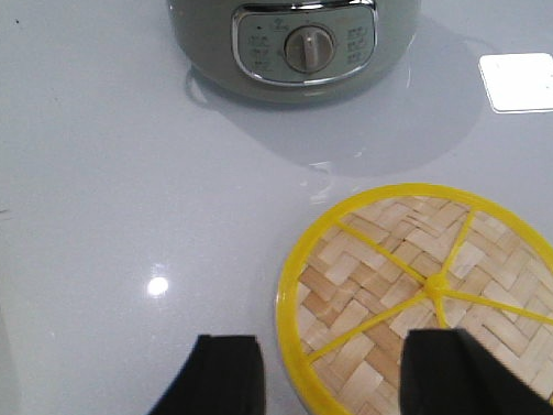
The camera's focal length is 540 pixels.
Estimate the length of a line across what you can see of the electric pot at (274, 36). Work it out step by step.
Real span ≈ 21.9 cm
Opposite edges: (176, 37), (411, 37)
Span in pixels = 411 − 176 = 235 px
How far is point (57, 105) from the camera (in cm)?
53.0
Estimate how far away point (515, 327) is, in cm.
37.0
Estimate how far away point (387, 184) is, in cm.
47.9
